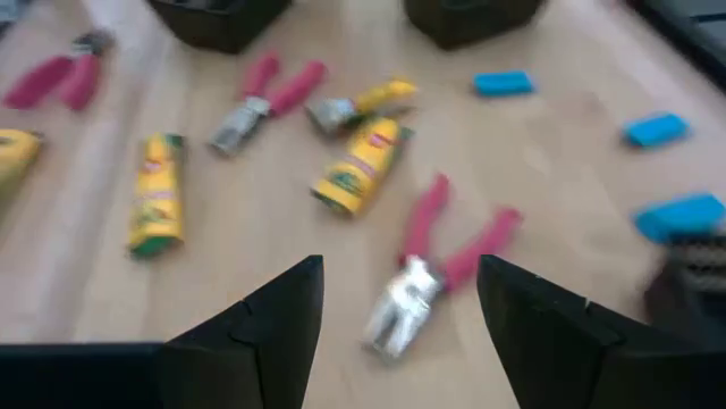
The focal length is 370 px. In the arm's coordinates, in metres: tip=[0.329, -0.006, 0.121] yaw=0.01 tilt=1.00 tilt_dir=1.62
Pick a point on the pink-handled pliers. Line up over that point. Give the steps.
Pink-handled pliers: pixel (424, 280)
Spot straight below the gripper: (396, 370)
Offset right in the picture ≈ 0.019 m
Offset up in the picture ≈ 0.049 m
Picture right, in the arm's axes = (cos(yaw), sin(yaw)) = (cos(0.01), sin(0.01)) = (1.000, 0.010)
Picture up, in the arm's axes = (-sin(yaw), cos(yaw)) = (-0.010, 1.000)
Move = offset right × picture right + offset up × picture up = 0.019 × (1.000, 0.010) + 0.049 × (-0.010, 1.000) = (0.019, 0.049) m
Target = tip + move = (0.329, -0.006) + (0.019, 0.049) = (0.348, 0.043) m
Distance to move = √(0.019² + 0.049²) = 0.053 m
Lined up to begin with (within 0.02 m)? 0.053 ≥ 0.02, so no
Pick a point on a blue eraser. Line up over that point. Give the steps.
Blue eraser: pixel (500, 84)
Spot straight below the gripper: (396, 370)
Offset right in the picture ≈ 0.106 m
Offset up in the picture ≈ 0.242 m
Picture right, in the arm's axes = (cos(yaw), sin(yaw)) = (cos(0.01), sin(0.01)) = (1.000, 0.010)
Picture up, in the arm's axes = (-sin(yaw), cos(yaw)) = (-0.010, 1.000)
Move = offset right × picture right + offset up × picture up = 0.106 × (1.000, 0.010) + 0.242 × (-0.010, 1.000) = (0.104, 0.243) m
Target = tip + move = (0.329, -0.006) + (0.104, 0.243) = (0.433, 0.237) m
Distance to move = √(0.104² + 0.243²) = 0.264 m
Lined up to begin with (within 0.02 m)? 0.264 ≥ 0.02, so no
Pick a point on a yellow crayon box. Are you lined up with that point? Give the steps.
Yellow crayon box: pixel (157, 220)
Spot straight below the gripper: (396, 370)
Offset right in the picture ≈ -0.157 m
Offset up in the picture ≈ 0.090 m
Picture right, in the arm's axes = (cos(yaw), sin(yaw)) = (cos(0.01), sin(0.01)) = (1.000, 0.010)
Picture up, in the arm's axes = (-sin(yaw), cos(yaw)) = (-0.010, 1.000)
Move = offset right × picture right + offset up × picture up = -0.157 × (1.000, 0.010) + 0.090 × (-0.010, 1.000) = (-0.158, 0.088) m
Target = tip + move = (0.329, -0.006) + (-0.158, 0.088) = (0.171, 0.082) m
Distance to move = √((-0.158)² + 0.088²) = 0.181 m
Lined up (within 0.02 m)? 0.181 ≥ 0.02, so no
